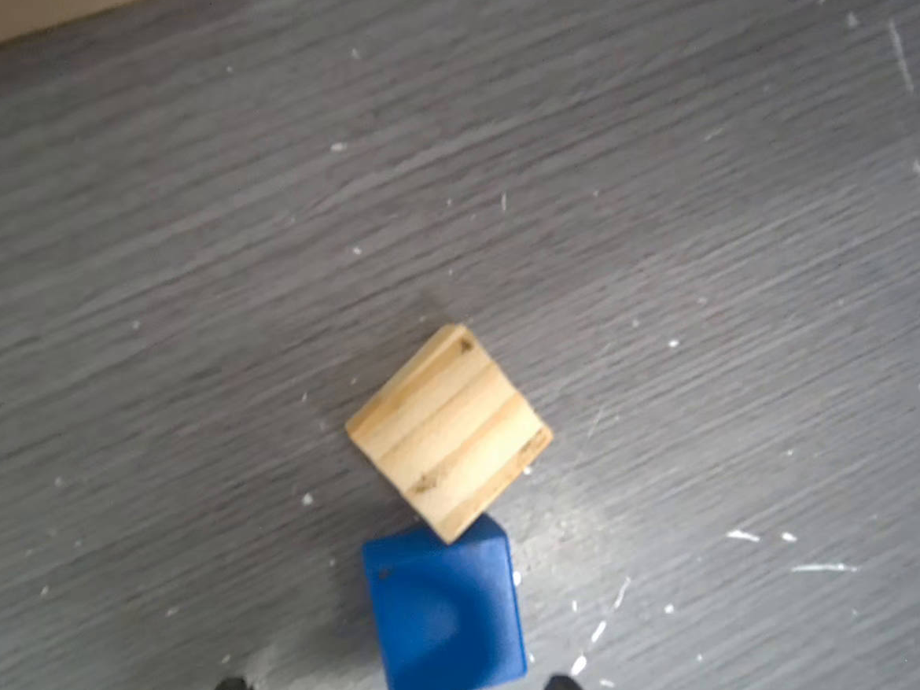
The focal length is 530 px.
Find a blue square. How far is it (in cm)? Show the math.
Position in the image: (443, 589)
Edges: (376, 624), (516, 598)
Apparent span = sqrt((516 - 376)**2 + (624 - 598)**2) = 142 px
Actual span ~ 2.9 cm
Distance from the camera = focal length * actual span / apparent span = 530 * 2.9 / 142 = 10.8 cm
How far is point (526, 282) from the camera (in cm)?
11.7
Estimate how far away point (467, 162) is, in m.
0.112
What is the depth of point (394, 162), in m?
0.110
